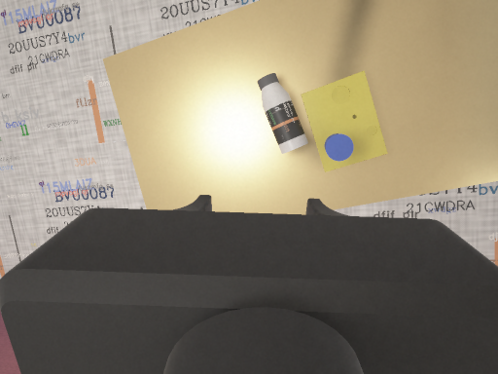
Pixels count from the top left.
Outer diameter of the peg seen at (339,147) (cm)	3
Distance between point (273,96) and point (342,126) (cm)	11
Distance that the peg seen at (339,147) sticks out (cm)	6
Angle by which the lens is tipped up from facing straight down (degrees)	16
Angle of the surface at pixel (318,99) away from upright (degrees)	90
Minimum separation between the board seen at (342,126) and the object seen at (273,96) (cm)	1
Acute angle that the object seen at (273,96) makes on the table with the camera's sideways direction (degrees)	66
